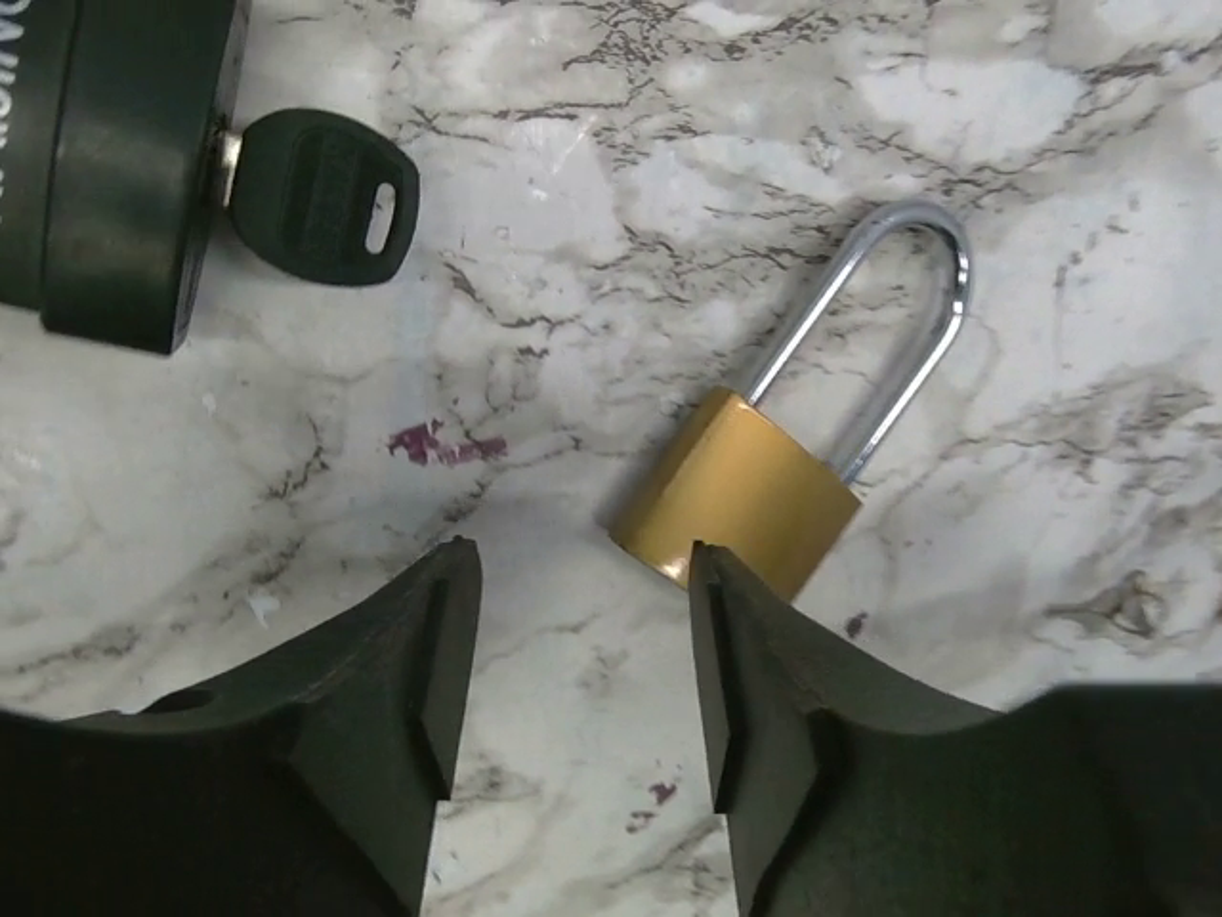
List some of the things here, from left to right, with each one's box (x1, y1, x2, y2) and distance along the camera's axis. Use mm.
- dark green lock: [0, 0, 418, 353], 98 mm
- dark green key: [227, 109, 420, 287], 117 mm
- brass padlock: [611, 201, 972, 602], 177 mm

